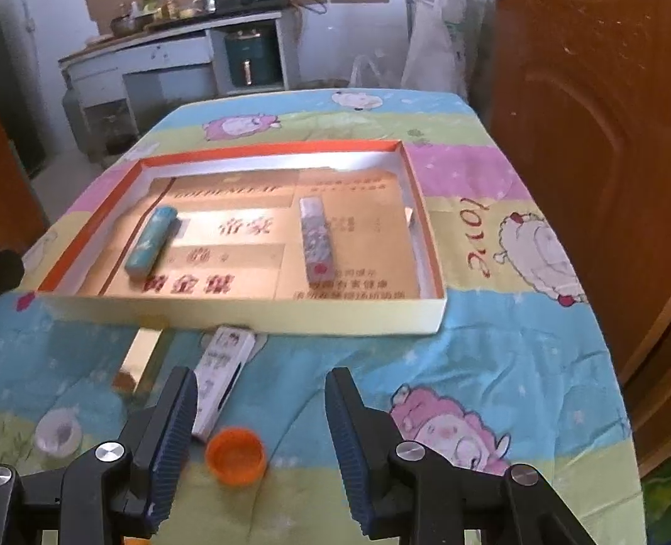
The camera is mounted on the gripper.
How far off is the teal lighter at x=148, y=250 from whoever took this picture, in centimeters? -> About 29.9 centimeters from the camera.
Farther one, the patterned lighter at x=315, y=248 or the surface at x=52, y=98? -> The surface at x=52, y=98, I'd say.
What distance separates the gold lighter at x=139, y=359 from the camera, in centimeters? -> 21.6 centimeters, roughly.
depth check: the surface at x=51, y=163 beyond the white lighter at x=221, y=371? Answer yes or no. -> yes
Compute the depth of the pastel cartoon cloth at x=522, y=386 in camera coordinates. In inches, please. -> I'd estimate 8.4 inches.
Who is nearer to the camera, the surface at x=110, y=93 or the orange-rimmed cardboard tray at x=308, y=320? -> The orange-rimmed cardboard tray at x=308, y=320.
